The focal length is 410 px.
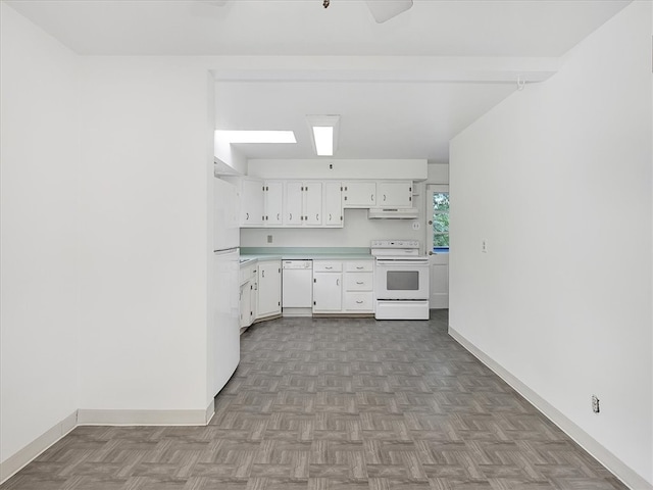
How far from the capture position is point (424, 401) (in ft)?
10.2

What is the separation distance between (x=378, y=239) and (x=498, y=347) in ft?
11.1

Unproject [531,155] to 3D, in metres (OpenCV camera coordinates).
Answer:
(1.53, -0.67, 3.11)

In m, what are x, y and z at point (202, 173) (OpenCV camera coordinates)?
(-0.82, -0.47, 2.74)

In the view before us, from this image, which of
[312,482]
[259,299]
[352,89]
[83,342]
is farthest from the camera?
[259,299]

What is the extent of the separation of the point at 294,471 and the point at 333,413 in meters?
0.73

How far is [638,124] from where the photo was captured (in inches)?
79.4

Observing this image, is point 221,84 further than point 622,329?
Yes

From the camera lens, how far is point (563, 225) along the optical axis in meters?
2.66

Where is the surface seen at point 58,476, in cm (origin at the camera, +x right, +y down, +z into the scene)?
(-139, 120, 215)

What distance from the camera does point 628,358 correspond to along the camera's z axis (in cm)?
209

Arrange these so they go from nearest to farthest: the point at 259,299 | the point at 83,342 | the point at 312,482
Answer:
the point at 312,482 < the point at 83,342 < the point at 259,299

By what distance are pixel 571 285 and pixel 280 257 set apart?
424cm

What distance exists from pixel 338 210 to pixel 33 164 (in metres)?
4.55

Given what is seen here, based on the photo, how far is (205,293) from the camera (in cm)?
275

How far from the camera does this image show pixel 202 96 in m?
2.73

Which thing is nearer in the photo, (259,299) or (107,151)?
(107,151)

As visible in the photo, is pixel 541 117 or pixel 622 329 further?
pixel 541 117

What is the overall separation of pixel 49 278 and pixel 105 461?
3.58 feet

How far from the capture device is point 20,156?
221 centimetres

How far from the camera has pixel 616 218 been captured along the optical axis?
217 centimetres

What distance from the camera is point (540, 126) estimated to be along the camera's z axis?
2969 mm

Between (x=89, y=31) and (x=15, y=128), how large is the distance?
27.9 inches
